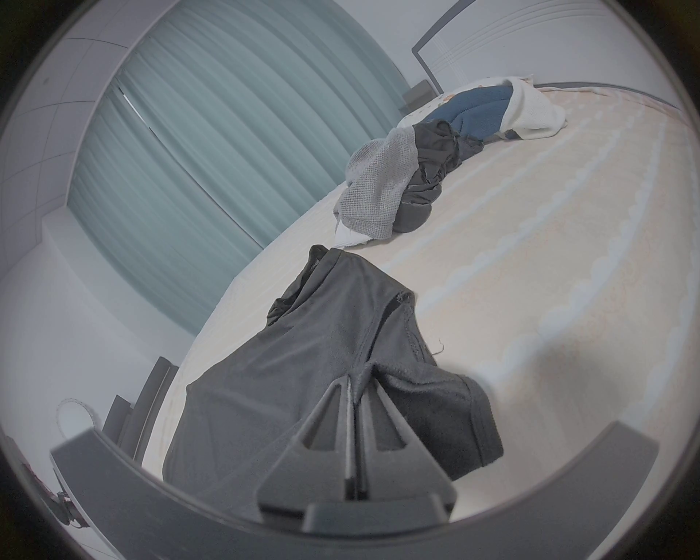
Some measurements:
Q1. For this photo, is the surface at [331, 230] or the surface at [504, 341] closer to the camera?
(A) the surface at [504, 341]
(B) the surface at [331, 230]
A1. (A)

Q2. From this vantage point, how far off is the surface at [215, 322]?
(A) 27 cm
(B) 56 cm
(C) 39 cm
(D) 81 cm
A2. (D)

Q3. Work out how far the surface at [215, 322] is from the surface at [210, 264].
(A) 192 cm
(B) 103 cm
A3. (B)

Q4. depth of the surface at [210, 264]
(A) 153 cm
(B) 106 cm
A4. (A)

